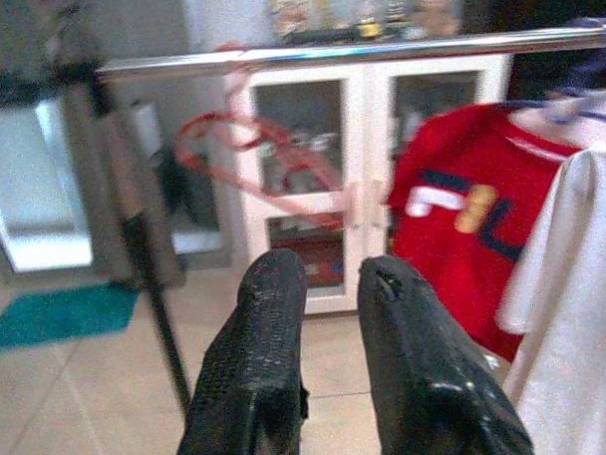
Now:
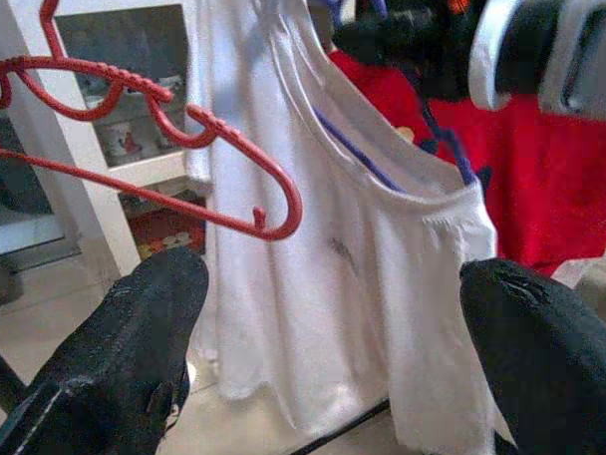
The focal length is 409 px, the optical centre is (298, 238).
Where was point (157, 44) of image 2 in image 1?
[316, 111]
